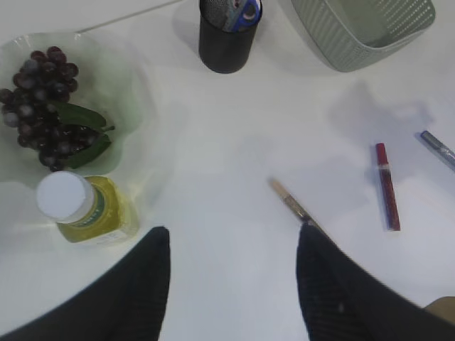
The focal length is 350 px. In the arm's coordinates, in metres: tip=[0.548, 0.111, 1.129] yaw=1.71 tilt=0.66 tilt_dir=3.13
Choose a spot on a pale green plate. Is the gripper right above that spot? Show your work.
Pale green plate: at (136, 93)
Where the gripper would land: (198, 257)
Gap right in the picture ≈ -0.094 m
Gap up in the picture ≈ 0.215 m
Picture right, in the arm's axes = (cos(yaw), sin(yaw)) = (cos(1.71), sin(1.71)) = (-0.139, 0.990)
Picture up, in the arm's axes = (-sin(yaw), cos(yaw)) = (-0.990, -0.139)
Move = gap right * picture right + gap up * picture up = -0.094 * (-0.139, 0.990) + 0.215 * (-0.990, -0.139) = (-0.200, -0.123) m
New position = tip + move = (0.548, 0.111) + (-0.200, -0.123) = (0.348, -0.012) m
Length of the move = sqrt((-0.200)^2 + (-0.123)^2) = 0.235 m
Lined up (within 0.02 m)? 0.235 >= 0.02, so no
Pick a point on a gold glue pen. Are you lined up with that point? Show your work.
Gold glue pen: at (293, 206)
Where the gripper would land: (198, 257)
Gap right in the picture ≈ 0.130 m
Gap up in the picture ≈ 0.071 m
Picture right, in the arm's axes = (cos(yaw), sin(yaw)) = (cos(1.71), sin(1.71)) = (-0.139, 0.990)
Picture up, in the arm's axes = (-sin(yaw), cos(yaw)) = (-0.990, -0.139)
Move = gap right * picture right + gap up * picture up = 0.130 * (-0.139, 0.990) + 0.071 * (-0.990, -0.139) = (-0.088, 0.119) m
New position = tip + move = (0.548, 0.111) + (-0.088, 0.119) = (0.460, 0.230) m
Length of the move = sqrt((-0.088)^2 + 0.119^2) = 0.148 m
Lined up (within 0.02 m)? 0.148 >= 0.02, so no
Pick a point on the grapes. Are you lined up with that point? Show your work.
Grapes: at (43, 103)
Where the gripper would land: (198, 257)
Gap right in the picture ≈ -0.201 m
Gap up in the picture ≈ 0.183 m
Picture right, in the arm's axes = (cos(yaw), sin(yaw)) = (cos(1.71), sin(1.71)) = (-0.139, 0.990)
Picture up, in the arm's axes = (-sin(yaw), cos(yaw)) = (-0.990, -0.139)
Move = gap right * picture right + gap up * picture up = -0.201 * (-0.139, 0.990) + 0.183 * (-0.990, -0.139) = (-0.153, -0.224) m
New position = tip + move = (0.548, 0.111) + (-0.153, -0.224) = (0.395, -0.113) m
Length of the move = sqrt((-0.153)^2 + (-0.224)^2) = 0.271 m
Lined up (within 0.02 m)? 0.271 >= 0.02, so no
